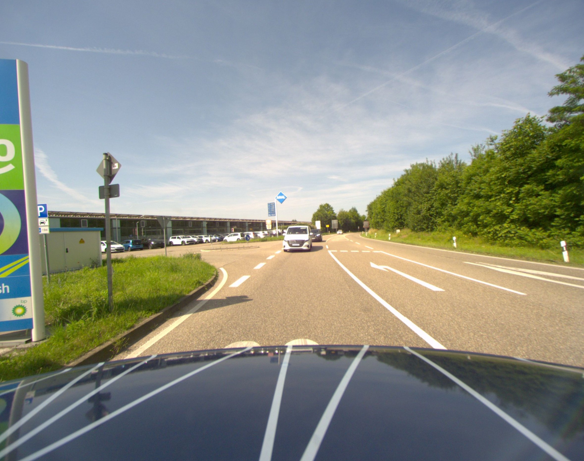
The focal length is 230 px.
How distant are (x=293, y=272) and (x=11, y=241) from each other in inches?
284

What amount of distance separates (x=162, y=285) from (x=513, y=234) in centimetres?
2074

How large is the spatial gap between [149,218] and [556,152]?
46.1 m

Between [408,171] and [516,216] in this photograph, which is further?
[408,171]

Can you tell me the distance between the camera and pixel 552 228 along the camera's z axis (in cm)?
1398

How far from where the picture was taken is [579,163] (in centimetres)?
1113

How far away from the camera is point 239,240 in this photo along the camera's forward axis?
1337 inches

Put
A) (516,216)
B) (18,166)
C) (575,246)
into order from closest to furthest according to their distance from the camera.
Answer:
1. (18,166)
2. (575,246)
3. (516,216)

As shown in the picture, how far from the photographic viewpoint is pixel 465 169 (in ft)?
76.5

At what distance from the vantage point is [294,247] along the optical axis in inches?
591

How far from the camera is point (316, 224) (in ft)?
224

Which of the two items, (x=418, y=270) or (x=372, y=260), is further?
(x=372, y=260)

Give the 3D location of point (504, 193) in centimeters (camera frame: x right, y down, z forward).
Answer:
(1528, -262, 1637)

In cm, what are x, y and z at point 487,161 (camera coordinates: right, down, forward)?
(1714, -607, 2002)

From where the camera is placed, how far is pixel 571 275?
8.22 meters

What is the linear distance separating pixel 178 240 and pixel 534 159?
4056cm

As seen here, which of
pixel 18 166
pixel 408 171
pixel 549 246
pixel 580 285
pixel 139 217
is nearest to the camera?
pixel 18 166

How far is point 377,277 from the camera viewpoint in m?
7.70

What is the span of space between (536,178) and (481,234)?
553cm

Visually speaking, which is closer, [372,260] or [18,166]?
[18,166]

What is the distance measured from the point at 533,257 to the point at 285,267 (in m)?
12.8

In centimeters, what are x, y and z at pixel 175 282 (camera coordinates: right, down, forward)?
(-348, 154, 667)

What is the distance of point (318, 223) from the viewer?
224 ft
